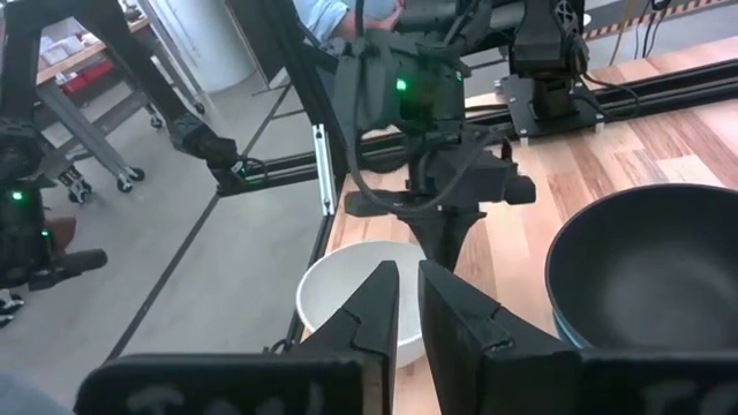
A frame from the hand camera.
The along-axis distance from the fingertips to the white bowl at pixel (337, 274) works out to 0.28 m.
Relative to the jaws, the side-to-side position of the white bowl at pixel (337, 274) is 0.05 m to the left.
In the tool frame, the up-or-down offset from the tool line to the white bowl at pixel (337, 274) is 0.17 m down.
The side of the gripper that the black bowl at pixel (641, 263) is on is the right.
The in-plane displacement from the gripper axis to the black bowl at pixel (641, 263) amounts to 0.21 m to the right and 0.09 m down.
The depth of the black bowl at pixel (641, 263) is 0.30 m.
